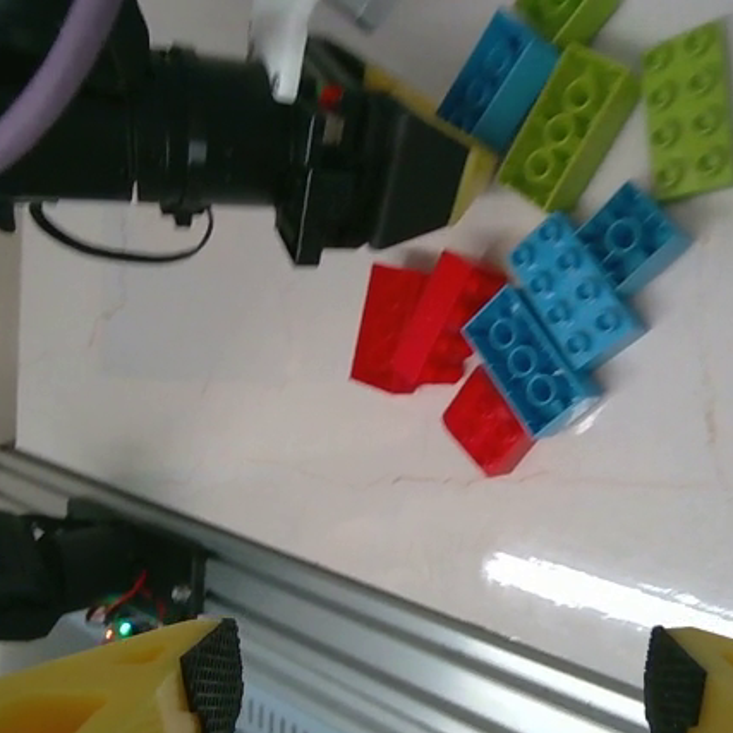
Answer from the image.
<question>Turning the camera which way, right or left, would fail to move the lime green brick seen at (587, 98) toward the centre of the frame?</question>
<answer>Left</answer>
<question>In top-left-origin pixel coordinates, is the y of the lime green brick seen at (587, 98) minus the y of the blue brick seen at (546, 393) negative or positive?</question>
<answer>Negative</answer>
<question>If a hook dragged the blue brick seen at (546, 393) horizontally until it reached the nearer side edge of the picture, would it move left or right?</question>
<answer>Right</answer>
